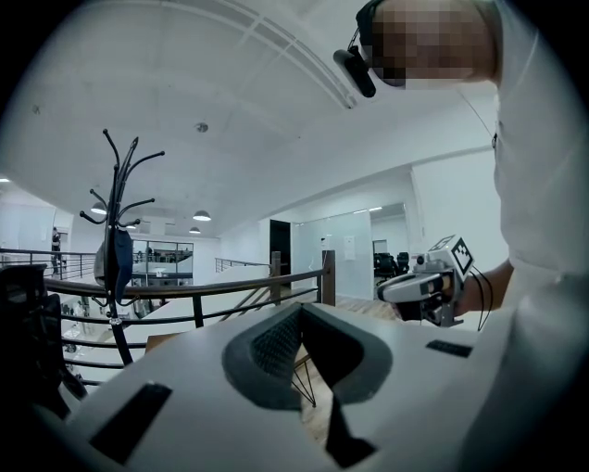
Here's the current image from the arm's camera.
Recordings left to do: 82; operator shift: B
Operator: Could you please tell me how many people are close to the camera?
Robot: One
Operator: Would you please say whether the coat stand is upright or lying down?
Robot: Upright
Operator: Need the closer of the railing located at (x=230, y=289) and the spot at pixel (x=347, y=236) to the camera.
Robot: the railing located at (x=230, y=289)
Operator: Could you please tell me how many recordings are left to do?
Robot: 82 recordings
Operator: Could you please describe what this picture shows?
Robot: A fisheye view of a bright, white office space with dark railings and a coat stand, with someone in a white top at the right holding a gripper-like device with a black-and-white marker on it.
